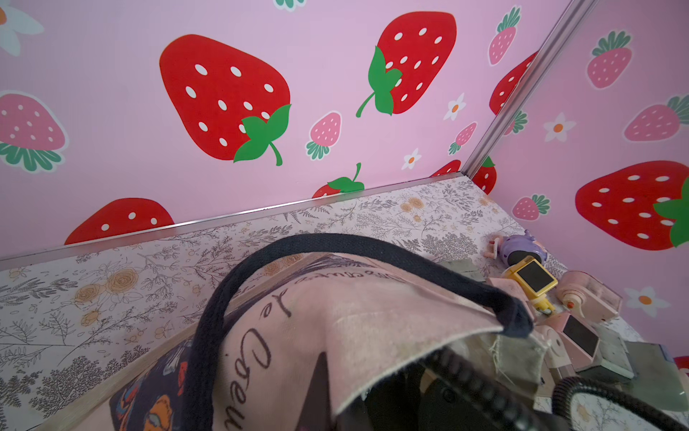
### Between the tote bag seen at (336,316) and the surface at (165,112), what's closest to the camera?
The tote bag seen at (336,316).

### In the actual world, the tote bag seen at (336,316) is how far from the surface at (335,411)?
2.9cm.

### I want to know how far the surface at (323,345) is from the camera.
8.7cm.

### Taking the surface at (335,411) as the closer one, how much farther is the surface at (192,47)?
23.4cm.

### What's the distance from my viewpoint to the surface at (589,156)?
53.9cm.

